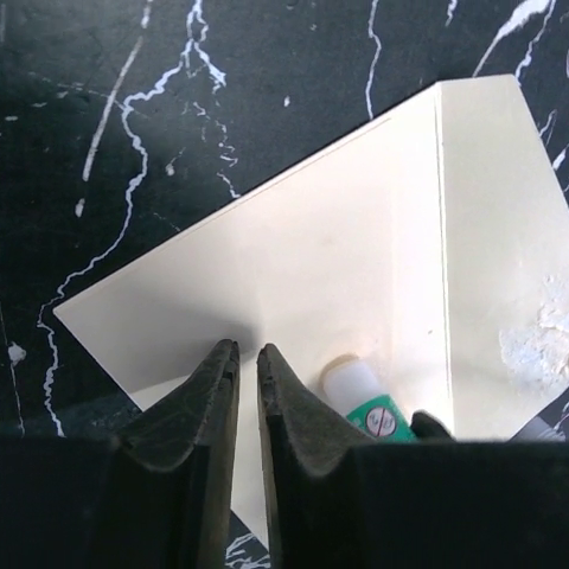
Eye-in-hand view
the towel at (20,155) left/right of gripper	Towel not found
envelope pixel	(352,237)
